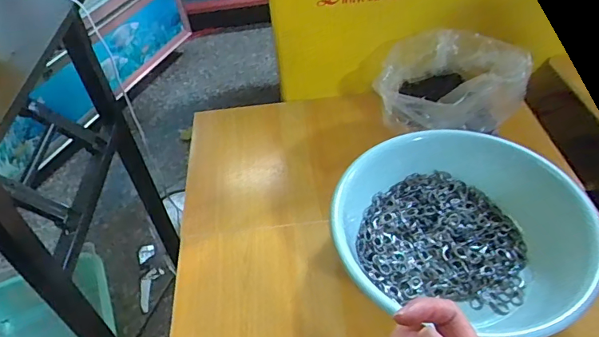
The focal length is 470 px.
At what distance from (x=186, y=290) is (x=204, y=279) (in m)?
0.03

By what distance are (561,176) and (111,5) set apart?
1.58 meters

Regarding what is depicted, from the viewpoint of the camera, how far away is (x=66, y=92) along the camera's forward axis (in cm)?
143.8

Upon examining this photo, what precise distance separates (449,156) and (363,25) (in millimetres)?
270

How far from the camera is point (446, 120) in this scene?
0.76m

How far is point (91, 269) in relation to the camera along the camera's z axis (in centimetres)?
103.2

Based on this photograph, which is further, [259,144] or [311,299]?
[259,144]

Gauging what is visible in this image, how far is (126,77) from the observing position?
170.3cm

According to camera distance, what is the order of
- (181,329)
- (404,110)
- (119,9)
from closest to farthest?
(181,329) < (404,110) < (119,9)

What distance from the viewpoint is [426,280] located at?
0.60 m

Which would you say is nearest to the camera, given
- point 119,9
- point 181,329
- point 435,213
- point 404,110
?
point 181,329

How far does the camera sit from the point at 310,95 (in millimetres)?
869

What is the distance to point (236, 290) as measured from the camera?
0.62 meters

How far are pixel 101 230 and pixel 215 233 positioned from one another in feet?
2.62

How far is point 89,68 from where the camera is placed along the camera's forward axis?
0.77m

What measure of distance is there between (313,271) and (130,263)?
0.81m

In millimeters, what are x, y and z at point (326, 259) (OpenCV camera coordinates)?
(35, 120, 623)

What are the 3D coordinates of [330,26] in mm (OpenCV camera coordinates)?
(52, -242, 802)

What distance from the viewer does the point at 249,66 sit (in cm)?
191.7

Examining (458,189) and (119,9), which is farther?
(119,9)

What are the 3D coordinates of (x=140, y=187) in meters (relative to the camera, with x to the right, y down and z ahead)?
(-0.343, 0.041, 1.016)

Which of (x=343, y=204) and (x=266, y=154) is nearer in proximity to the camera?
(x=343, y=204)

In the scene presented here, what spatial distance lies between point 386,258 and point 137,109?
1.37 m
